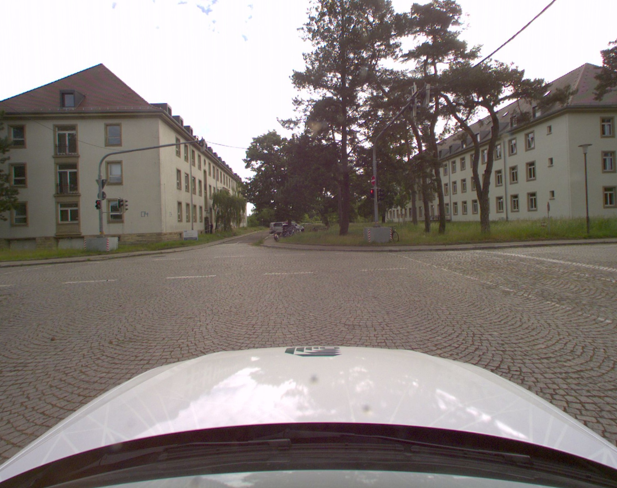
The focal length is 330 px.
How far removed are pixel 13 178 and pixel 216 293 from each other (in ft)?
111

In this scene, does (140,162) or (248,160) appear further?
(248,160)

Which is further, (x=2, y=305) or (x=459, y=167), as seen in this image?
(x=459, y=167)

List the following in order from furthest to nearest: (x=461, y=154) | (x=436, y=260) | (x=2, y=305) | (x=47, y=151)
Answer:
(x=461, y=154) > (x=47, y=151) > (x=436, y=260) > (x=2, y=305)

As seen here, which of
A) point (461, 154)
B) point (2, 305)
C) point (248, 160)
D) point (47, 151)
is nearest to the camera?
point (2, 305)

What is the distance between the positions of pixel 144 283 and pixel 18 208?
2530 centimetres

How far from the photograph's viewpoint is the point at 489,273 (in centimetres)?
936

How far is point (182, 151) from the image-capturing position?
36.7 meters

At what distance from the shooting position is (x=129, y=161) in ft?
98.7

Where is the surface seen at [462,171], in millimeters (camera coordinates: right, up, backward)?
(24808, 11617, -53267)

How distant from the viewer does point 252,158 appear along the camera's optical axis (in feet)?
125

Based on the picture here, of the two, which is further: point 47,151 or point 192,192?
point 192,192

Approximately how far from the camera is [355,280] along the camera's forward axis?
873 centimetres

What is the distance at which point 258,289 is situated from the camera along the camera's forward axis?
7.84 m

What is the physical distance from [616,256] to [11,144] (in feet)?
126

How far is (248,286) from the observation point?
8275 millimetres

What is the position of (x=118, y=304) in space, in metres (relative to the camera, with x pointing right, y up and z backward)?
(-3.88, -1.20, -6.91)

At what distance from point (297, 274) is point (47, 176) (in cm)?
3126

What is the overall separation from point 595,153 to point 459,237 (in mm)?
25149

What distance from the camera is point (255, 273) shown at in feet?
34.5

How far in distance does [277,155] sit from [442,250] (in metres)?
25.9

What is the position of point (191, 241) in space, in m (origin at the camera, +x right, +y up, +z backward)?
(-10.09, 0.24, -28.71)

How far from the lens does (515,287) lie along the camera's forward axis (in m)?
7.37
